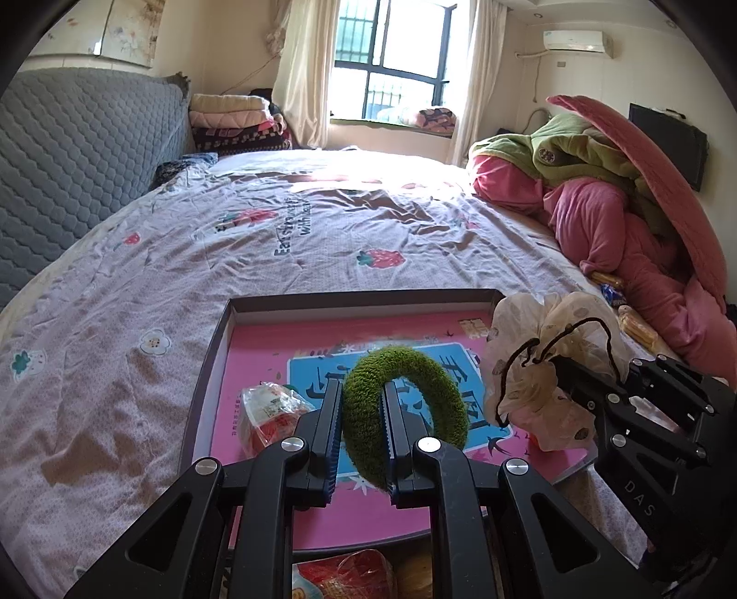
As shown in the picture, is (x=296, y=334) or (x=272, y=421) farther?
(x=296, y=334)

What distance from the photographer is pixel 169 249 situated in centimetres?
36.8

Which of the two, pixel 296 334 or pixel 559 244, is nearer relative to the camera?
pixel 296 334

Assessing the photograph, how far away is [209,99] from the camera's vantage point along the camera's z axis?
1143mm

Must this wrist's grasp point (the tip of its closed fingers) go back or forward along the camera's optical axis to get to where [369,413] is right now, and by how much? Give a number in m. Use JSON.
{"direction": "back", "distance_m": 0.023}

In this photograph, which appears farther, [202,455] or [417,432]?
[202,455]

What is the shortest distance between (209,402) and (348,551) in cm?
14.5

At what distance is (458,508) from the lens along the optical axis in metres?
0.050

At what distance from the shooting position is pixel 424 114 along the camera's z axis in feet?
7.452

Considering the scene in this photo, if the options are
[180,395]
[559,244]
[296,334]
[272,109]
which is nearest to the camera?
[180,395]

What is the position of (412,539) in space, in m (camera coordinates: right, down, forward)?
(0.024, 0.110, 0.107)

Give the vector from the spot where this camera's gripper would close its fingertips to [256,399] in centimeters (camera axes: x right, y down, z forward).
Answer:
(-6.2, 1.3, 2.2)

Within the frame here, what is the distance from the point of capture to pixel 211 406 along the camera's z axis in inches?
7.32

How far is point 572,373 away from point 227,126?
1.886 meters

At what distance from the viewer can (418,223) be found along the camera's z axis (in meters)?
0.543

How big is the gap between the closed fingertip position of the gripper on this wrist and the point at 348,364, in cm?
11.5

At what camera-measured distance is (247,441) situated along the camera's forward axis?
5.41 inches

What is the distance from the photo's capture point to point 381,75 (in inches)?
97.20

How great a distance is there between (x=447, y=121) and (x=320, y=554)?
3.212 m

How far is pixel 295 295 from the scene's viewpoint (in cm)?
27.7

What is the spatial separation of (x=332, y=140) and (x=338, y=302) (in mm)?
2595

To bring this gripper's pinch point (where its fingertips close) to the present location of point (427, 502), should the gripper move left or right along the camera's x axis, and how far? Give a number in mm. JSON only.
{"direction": "right", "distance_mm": 17}

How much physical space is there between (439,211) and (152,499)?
0.693 m

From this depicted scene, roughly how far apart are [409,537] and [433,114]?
3121 millimetres

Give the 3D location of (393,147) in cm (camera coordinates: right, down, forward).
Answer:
(29.2, -167.1, 246.2)

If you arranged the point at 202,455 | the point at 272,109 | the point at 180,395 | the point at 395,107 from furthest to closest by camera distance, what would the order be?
the point at 395,107 → the point at 272,109 → the point at 180,395 → the point at 202,455

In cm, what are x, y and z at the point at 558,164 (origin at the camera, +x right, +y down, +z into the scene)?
(58.2, -45.2, 61.2)
